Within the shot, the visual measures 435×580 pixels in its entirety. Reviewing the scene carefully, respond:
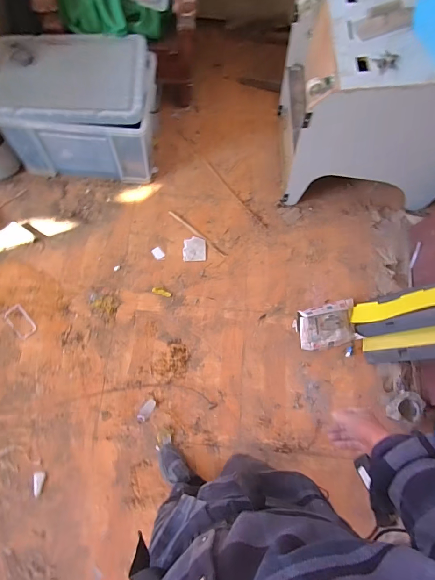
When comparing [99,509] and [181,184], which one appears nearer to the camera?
[99,509]

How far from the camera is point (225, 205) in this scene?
1.69 m

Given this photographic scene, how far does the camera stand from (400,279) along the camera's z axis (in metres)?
1.57

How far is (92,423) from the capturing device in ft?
4.17

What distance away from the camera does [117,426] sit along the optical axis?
1282mm

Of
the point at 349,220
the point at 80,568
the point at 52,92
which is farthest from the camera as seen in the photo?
the point at 349,220

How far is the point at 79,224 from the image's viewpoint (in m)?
1.56

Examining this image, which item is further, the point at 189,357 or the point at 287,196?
the point at 287,196

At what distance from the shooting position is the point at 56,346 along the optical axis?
4.487ft

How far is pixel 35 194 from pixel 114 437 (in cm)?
123.3

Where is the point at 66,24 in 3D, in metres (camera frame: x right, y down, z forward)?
(-0.685, -1.194, 1.455)

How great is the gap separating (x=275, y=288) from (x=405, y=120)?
86.9 centimetres

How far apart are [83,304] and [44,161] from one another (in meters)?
0.75

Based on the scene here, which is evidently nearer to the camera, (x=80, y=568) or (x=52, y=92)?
(x=80, y=568)

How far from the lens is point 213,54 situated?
2.04 metres

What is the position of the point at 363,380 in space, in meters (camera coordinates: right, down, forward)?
(0.627, 0.397, 1.448)

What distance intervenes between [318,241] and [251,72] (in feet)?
3.94

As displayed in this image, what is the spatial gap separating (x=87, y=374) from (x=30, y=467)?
0.41m

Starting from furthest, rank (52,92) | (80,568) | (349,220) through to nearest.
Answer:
(349,220) → (52,92) → (80,568)

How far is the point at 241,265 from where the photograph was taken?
1577 millimetres

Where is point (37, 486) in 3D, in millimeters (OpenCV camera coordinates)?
(-697, 757, 1173)

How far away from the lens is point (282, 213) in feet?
5.57

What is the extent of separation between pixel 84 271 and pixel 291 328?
99.5 cm
